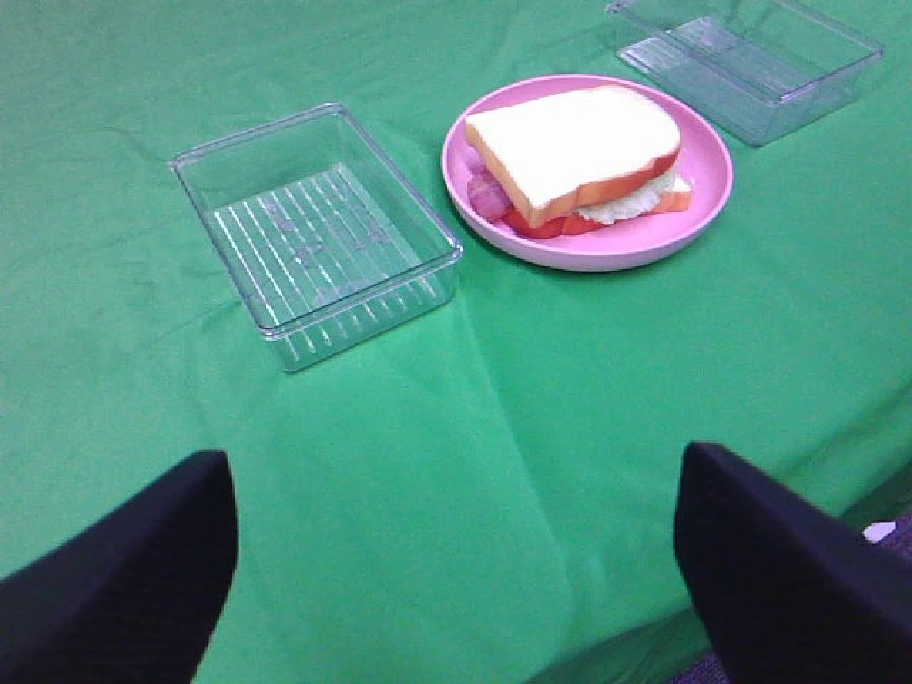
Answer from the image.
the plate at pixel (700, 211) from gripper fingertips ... 0.436 metres
